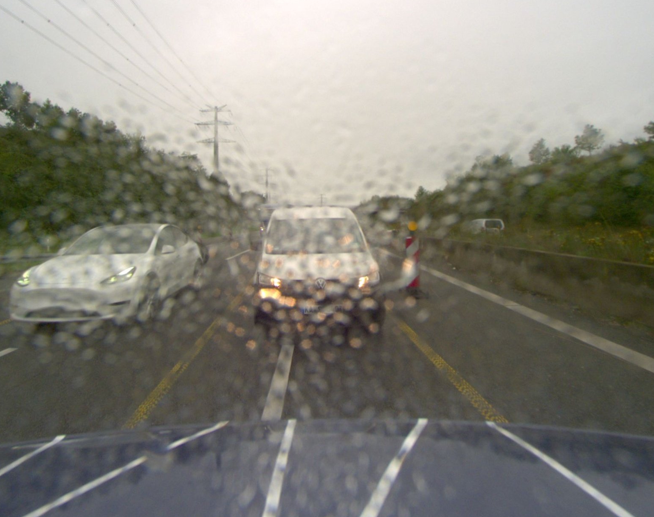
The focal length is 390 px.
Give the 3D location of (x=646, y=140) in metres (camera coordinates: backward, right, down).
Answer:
(-55.25, 42.63, -16.16)

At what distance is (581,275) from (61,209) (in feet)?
113

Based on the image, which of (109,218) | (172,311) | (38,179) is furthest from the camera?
(109,218)

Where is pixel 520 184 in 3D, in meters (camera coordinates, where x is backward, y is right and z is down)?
(-64.94, 30.71, -12.25)

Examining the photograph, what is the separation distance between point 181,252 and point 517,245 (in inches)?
316

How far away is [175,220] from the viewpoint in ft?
151

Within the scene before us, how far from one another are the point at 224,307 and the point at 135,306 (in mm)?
2469

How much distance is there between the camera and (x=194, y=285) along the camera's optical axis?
27.6ft

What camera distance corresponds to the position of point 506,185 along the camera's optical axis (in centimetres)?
7421

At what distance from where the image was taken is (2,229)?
1020 inches

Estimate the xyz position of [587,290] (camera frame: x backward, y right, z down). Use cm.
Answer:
(-671, 412, 48)

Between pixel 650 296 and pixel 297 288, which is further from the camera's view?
pixel 650 296

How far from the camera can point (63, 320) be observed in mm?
5006

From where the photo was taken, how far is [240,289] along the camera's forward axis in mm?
9605

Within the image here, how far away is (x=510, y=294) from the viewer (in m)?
8.60

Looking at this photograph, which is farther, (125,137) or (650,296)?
(125,137)

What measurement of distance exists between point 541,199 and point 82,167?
194ft

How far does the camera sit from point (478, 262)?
11.1 meters

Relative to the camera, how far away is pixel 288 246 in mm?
7002

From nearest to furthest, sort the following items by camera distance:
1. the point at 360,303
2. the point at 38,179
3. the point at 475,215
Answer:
the point at 360,303 → the point at 38,179 → the point at 475,215

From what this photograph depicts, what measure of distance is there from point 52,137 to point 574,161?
78099 millimetres

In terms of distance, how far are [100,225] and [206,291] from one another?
29618 mm

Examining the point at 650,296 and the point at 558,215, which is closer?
the point at 650,296
